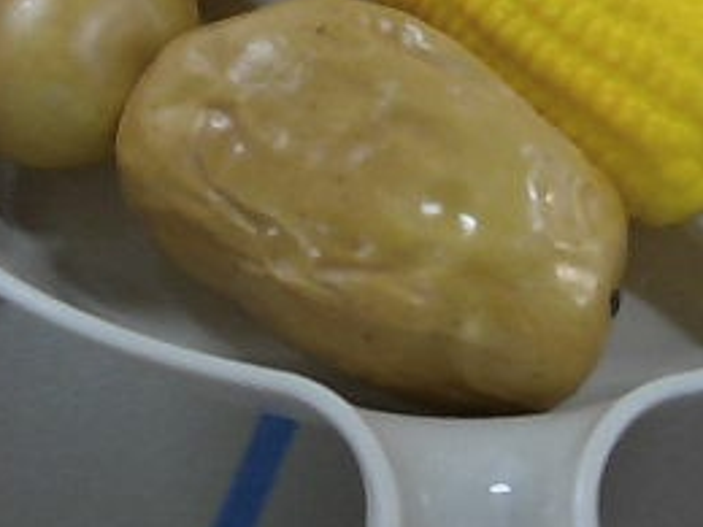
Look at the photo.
Query: What is the depth value of the spot at pixel (47, 206)?
(A) 2.4 cm
(B) 23.6 cm
(C) 11.1 cm
(D) 5.2 cm
Result: (B) 23.6 cm
Query: How far is the spot at pixel (128, 90) from where the picture was taken?
(A) 41.3 cm
(B) 21.0 cm
(C) 81.2 cm
Result: (B) 21.0 cm
Query: Please verify whether the lens is less than 50 cm from the spot at pixel (571, 177).
(A) No
(B) Yes
Result: (B) Yes
Query: Estimate how far from the lens the spot at pixel (536, 360) is.
(A) 12.5 cm
(B) 18.7 cm
Result: (B) 18.7 cm
Query: The spot at pixel (398, 290) is how far from the camera?
(A) 19.1 cm
(B) 8.7 cm
Result: (A) 19.1 cm
Query: what is distance between the spot at pixel (128, 90) and the spot at pixel (552, 193)
(A) 15.2 cm
(B) 5.1 cm
(C) 7.3 cm
(D) 10.5 cm
Result: (C) 7.3 cm
Query: In this image, is the spot at pixel (309, 409) over 10 cm away from the camera?
(A) Yes
(B) No
Result: (A) Yes
Query: Say the depth of the spot at pixel (552, 193).
(A) 19.0 cm
(B) 32.8 cm
(C) 6.4 cm
(D) 11.0 cm
Result: (A) 19.0 cm
